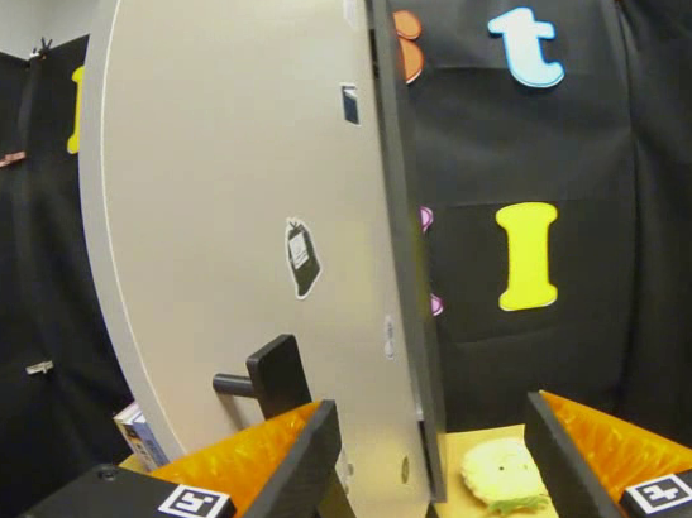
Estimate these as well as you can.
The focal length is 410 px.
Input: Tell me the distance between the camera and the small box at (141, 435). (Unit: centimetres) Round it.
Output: 65
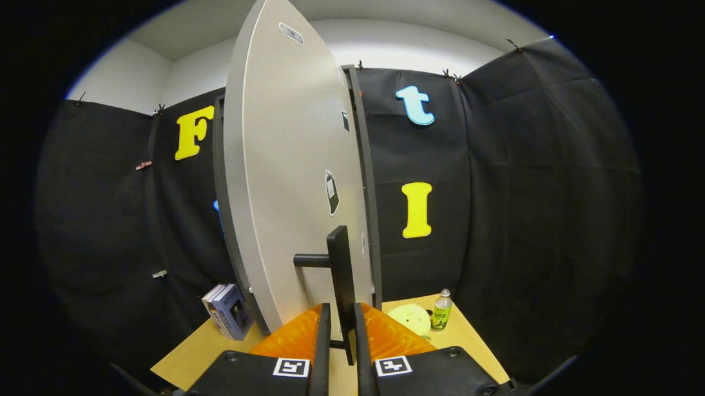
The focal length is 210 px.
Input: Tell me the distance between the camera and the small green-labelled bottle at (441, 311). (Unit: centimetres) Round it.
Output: 48
